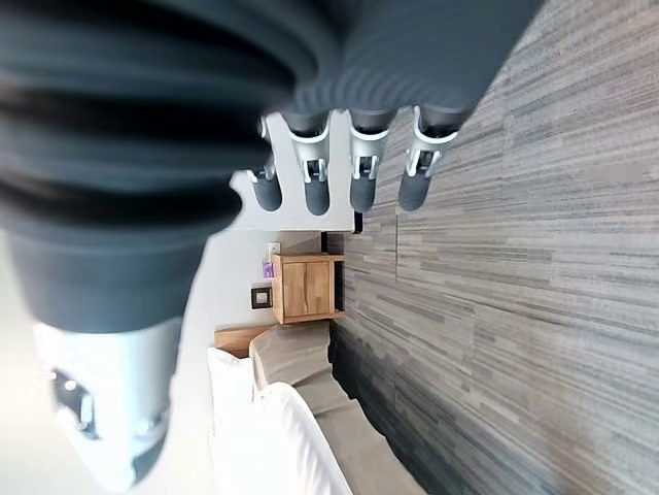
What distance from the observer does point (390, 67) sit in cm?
8.3

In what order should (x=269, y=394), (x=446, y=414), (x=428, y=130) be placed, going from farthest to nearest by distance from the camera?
(x=269, y=394), (x=446, y=414), (x=428, y=130)

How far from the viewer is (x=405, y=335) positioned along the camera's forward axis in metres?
1.368

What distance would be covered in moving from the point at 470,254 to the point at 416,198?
36.60 inches

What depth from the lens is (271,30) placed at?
6.3 centimetres

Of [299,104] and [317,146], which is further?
[317,146]

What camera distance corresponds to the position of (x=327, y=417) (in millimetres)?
1164

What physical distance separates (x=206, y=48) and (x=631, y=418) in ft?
3.030

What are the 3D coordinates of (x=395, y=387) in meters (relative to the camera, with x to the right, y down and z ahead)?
(0.368, 0.553, 1.457)

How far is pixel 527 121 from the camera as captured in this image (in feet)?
2.623

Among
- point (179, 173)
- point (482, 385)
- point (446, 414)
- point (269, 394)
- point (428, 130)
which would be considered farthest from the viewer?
point (269, 394)

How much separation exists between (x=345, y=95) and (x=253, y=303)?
2.095 metres

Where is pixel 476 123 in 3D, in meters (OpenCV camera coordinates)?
(0.474, -0.409, 0.950)

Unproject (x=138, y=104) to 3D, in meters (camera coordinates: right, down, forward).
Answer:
(-0.033, -0.030, 0.061)

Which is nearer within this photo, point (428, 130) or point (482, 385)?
point (428, 130)

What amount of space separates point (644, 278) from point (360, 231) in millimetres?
1177

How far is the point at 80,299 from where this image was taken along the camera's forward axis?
0.267 feet

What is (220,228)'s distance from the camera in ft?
0.296

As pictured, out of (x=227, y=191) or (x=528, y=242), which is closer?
(x=227, y=191)

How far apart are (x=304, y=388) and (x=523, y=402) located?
794 mm

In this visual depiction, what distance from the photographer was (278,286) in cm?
193.0

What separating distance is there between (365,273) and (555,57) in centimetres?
112.9

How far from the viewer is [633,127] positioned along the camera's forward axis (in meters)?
0.596
